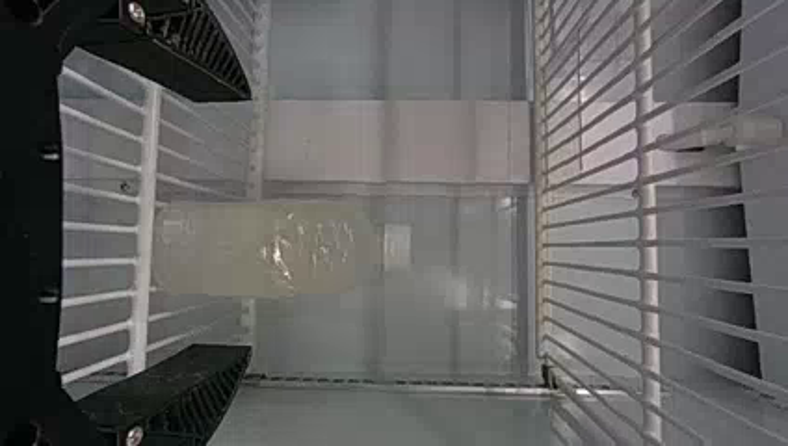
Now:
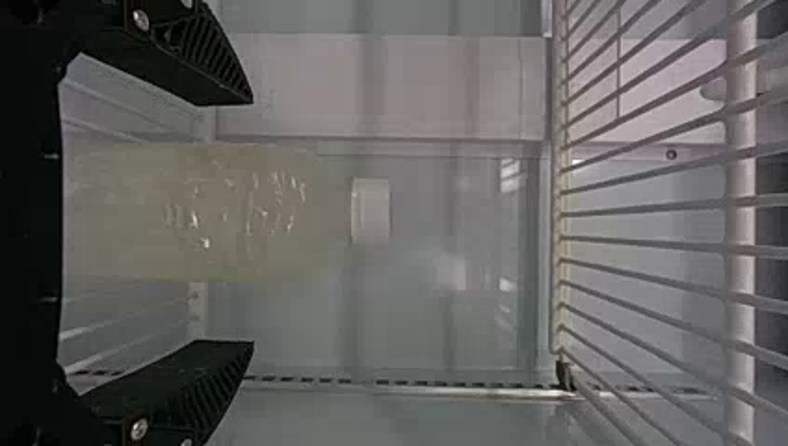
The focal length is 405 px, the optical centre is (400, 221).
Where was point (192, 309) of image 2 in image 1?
[244, 322]
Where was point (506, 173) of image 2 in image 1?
[500, 210]
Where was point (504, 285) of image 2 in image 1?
[500, 302]
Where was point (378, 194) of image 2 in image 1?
[404, 238]
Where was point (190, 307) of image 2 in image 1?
[242, 321]
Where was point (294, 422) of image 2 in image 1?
[334, 410]
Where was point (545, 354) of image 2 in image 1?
[533, 358]
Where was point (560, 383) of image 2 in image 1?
[545, 383]
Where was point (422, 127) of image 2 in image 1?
[431, 174]
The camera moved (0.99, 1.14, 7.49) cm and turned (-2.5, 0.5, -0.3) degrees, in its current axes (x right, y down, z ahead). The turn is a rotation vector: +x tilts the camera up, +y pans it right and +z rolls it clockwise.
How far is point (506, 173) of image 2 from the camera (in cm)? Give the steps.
In image 1: (500, 210)
Lens distortion: small
With the camera's turn undone = (500, 210) rotated by (2.5, -0.5, 0.3) degrees = (497, 193)
Shift in y = 193 - 173 = 20 px
Pixels from centre = 193 - 221 = -28 px
Depth = (focal length · move down - pixels from centre · move ahead) / shift = (405 · 1.14 - (-28) · 7.49) / 20 = (461.7 - (-209.72)) / 20 = 671.42 / 20 = 33.6 cm
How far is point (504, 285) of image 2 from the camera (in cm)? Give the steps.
In image 1: (500, 302)
Lens distortion: small
With the camera's turn undone = (500, 302) rotated by (2.5, -0.5, 0.3) degrees = (495, 284)
Shift in x = 495 - 504 = -9 px, too small to triangulate
Estimated depth ≈ 34.1 cm
